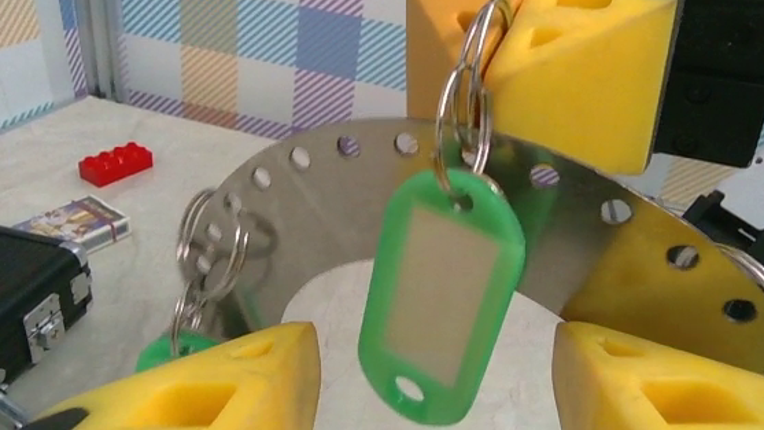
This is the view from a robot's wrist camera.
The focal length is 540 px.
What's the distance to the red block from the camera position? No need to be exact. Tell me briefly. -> 578 millimetres.
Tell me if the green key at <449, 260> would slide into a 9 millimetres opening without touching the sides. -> No.
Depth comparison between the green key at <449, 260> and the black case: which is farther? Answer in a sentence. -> The more distant is the black case.
